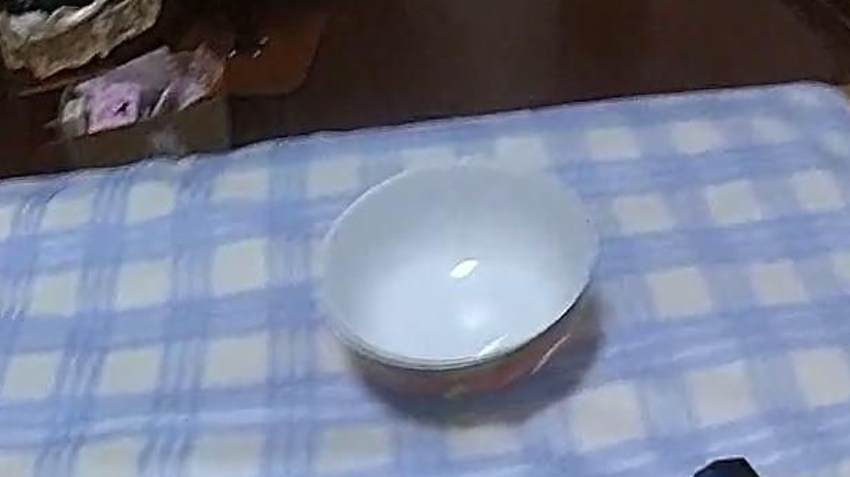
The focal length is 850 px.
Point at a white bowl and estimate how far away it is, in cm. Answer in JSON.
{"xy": [450, 268], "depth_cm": 36.8}
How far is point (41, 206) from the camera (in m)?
0.471
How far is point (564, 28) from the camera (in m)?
1.469
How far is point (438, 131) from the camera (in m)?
0.474
